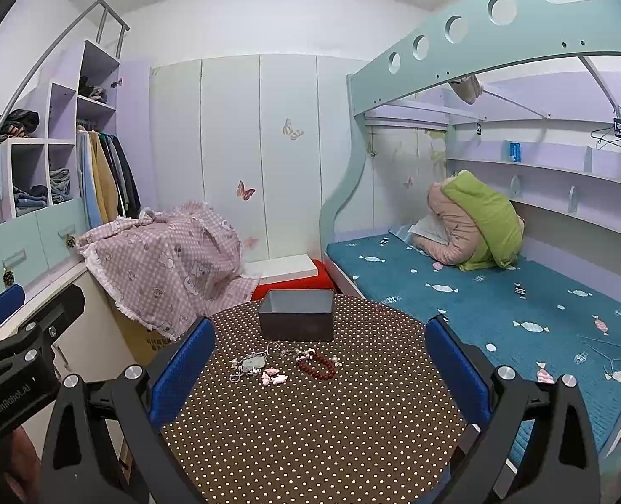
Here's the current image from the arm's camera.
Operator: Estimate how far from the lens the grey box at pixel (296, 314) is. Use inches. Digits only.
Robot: 18.5
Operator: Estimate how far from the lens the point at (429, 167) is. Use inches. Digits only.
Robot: 74.4
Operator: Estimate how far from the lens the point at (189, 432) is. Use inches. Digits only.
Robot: 11.0
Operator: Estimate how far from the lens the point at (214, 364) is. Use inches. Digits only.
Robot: 16.9
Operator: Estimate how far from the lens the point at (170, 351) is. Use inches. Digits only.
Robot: 3.1
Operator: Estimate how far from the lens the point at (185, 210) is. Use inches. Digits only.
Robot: 54.7
